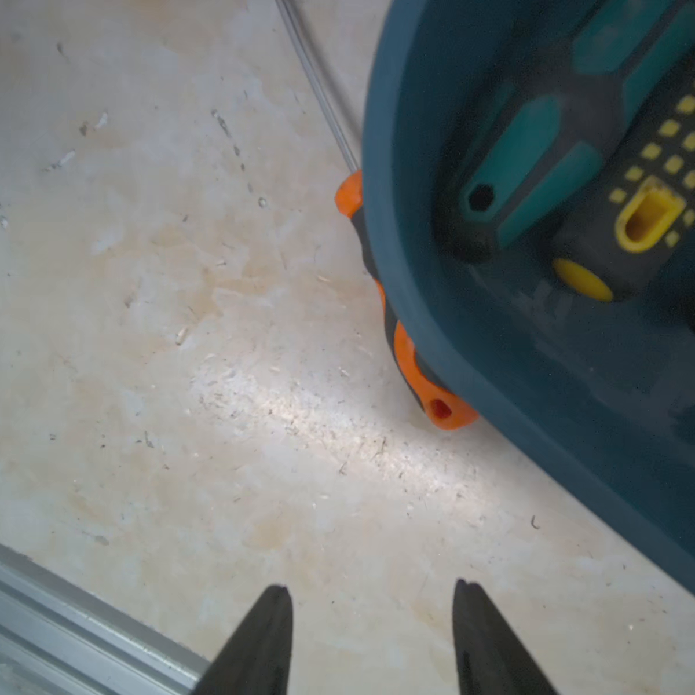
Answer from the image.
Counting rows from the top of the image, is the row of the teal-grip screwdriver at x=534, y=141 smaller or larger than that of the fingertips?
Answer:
Smaller.
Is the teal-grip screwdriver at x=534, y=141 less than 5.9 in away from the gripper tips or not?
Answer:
Yes.
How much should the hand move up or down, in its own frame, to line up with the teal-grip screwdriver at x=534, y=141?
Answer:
Up: 3.6 in.
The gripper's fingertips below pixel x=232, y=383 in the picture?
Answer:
Yes.
